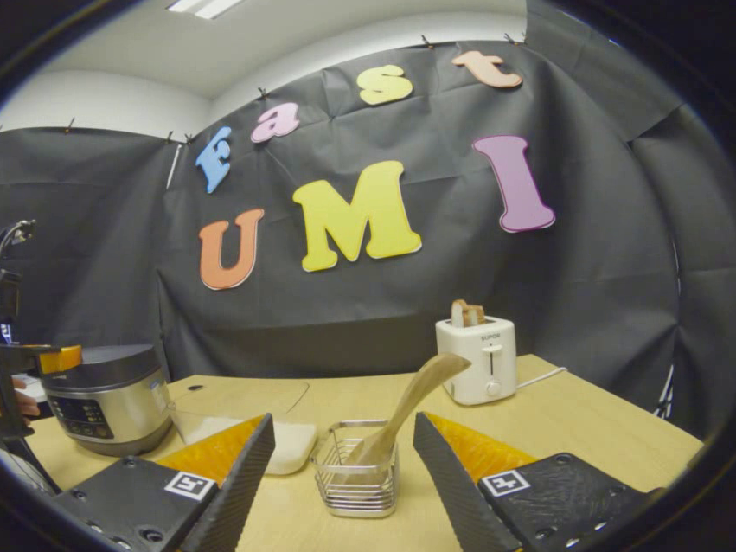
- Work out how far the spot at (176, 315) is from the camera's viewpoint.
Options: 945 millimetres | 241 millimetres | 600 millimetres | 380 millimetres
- 945 millimetres
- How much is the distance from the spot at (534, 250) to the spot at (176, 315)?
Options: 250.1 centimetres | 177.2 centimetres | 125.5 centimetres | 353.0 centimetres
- 125.5 centimetres
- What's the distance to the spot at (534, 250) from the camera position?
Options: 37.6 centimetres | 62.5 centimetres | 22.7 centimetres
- 62.5 centimetres
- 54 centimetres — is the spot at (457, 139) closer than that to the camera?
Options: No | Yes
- No
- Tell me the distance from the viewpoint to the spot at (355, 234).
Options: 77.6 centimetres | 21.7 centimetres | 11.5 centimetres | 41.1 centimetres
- 77.6 centimetres
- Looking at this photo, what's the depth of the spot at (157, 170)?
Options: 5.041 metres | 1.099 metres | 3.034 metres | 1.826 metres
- 1.099 metres
